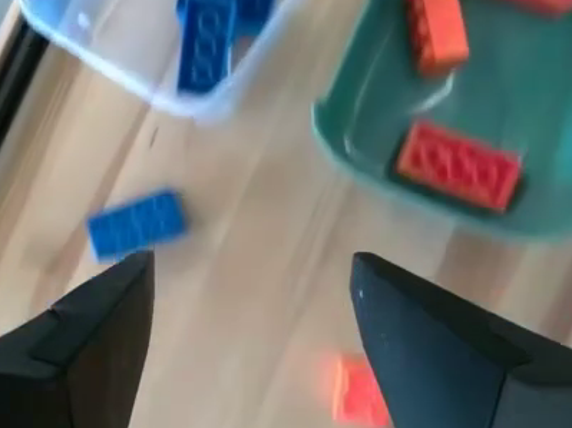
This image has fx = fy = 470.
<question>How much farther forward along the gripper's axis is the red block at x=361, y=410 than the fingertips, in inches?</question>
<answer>Around 5.0 in to go.</answer>
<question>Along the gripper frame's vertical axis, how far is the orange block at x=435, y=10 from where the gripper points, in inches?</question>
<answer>The up/down move of the end effector in its own frame that lines it up with the orange block at x=435, y=10 is 2.6 in up.</answer>
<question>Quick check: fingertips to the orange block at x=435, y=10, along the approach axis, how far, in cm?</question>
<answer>20.3 cm ahead.</answer>
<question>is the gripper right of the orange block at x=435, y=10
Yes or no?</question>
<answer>No</answer>
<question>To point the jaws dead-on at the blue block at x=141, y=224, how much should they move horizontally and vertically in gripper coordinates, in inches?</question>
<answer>To line the gripper up with the blue block at x=141, y=224 in its own frame, it should move 2.5 in left and 2.8 in down.</answer>
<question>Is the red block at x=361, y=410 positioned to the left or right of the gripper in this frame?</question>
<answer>Looks like right.</answer>
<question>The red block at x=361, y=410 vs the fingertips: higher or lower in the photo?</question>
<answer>In the photo, the red block at x=361, y=410 appears lower than the fingertips.</answer>
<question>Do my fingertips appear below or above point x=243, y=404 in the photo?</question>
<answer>The fingertips appear above point x=243, y=404 in the photo.</answer>
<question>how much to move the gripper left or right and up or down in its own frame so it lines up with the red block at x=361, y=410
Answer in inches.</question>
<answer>Aligning the claw with the red block at x=361, y=410 in the gripper's own frame takes 3.0 in right and 6.6 in down.</answer>
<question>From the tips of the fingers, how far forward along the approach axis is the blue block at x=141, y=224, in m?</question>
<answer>Approximately 0.192 m.</answer>
